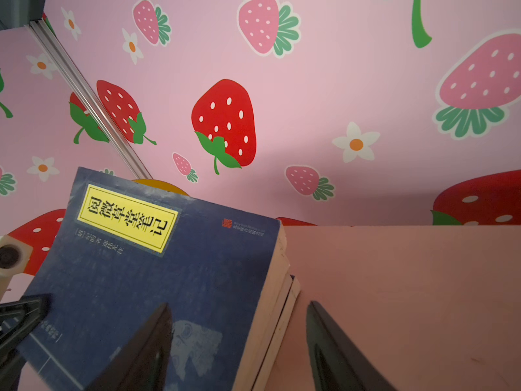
remaining end effector advance to the navy book @ (x=149, y=247) (millimeters)? Leave out the unit.
63
How much do the fingers need to go left or right to get in line with the navy book @ (x=149, y=247) (millimeters)?
left by 62
